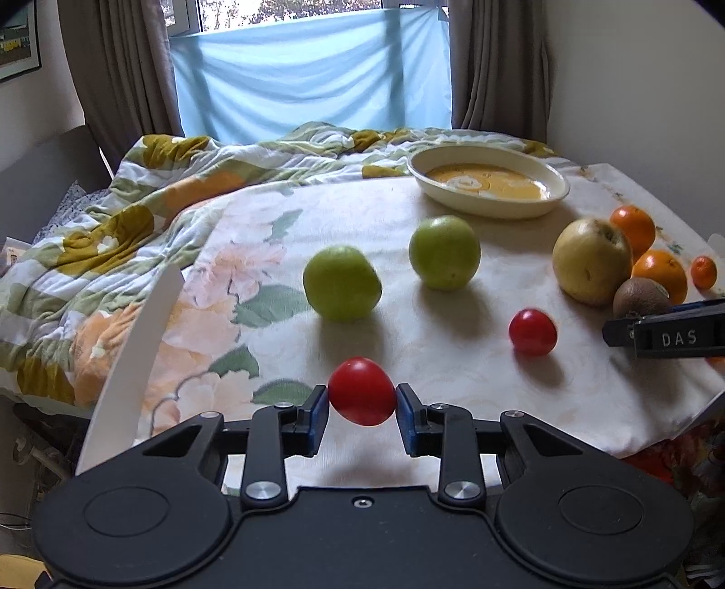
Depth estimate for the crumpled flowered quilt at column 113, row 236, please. Somewhere near 71 centimeters.
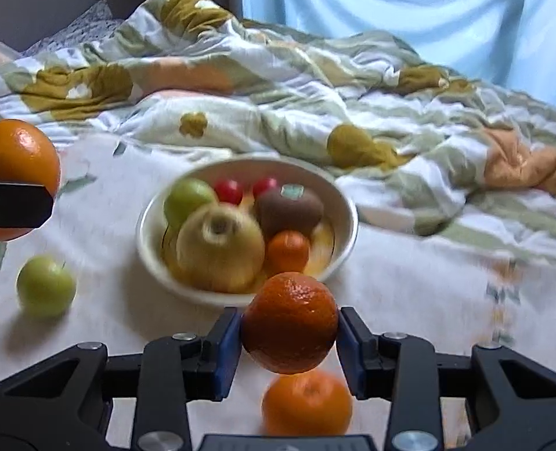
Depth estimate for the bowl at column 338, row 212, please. Somewhere near 39 centimeters.
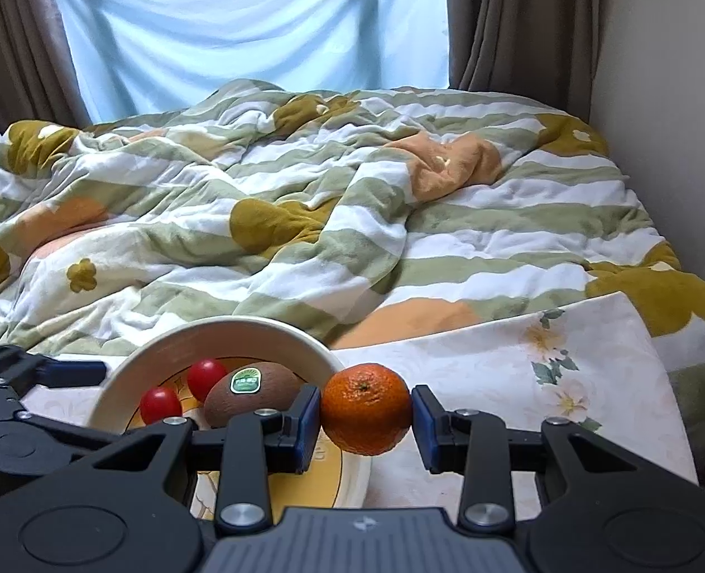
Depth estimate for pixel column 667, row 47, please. Somewhere near 59 centimeters.
